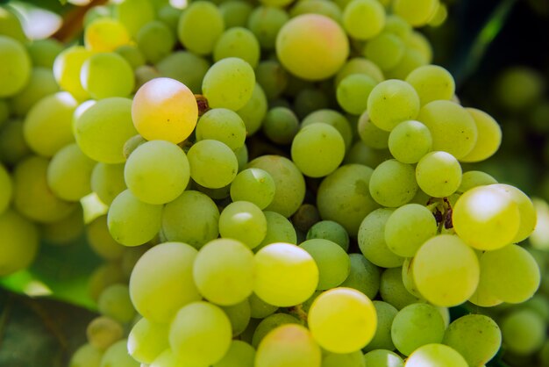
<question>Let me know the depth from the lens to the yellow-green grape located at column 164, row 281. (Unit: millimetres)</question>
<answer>191 millimetres</answer>
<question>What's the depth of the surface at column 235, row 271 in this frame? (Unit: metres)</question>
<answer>0.184 metres</answer>
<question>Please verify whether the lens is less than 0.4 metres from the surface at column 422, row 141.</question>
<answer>yes</answer>
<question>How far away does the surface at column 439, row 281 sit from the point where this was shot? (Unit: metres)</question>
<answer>0.187 metres</answer>
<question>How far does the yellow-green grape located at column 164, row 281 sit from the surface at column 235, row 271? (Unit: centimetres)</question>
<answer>1.7 centimetres</answer>
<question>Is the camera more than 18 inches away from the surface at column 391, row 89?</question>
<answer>no</answer>
